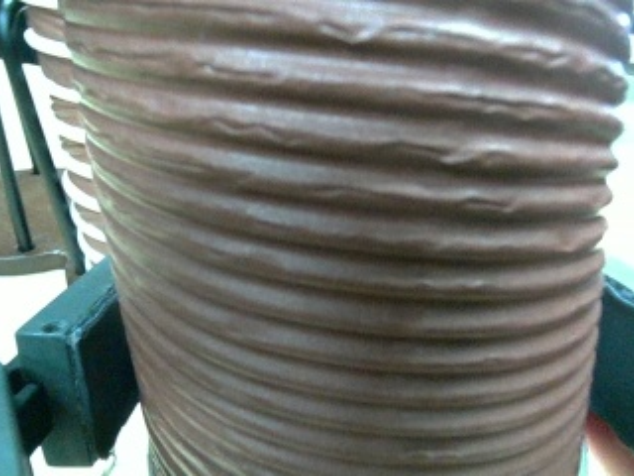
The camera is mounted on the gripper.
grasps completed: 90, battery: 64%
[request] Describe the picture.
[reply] A close-up of a brown, ridged, cup-like object between dark gripper jaws, with a bright background and dark rods on the left.
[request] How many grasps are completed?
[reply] 90 grasps are completed.
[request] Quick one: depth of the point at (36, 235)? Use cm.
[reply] 23.1
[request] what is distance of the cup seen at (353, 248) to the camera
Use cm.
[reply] 4.4
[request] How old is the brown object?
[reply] I can't tell its age from the photo.
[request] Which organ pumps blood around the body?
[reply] The heart
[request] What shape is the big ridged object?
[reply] Roughly cylindrical, narrowing downward
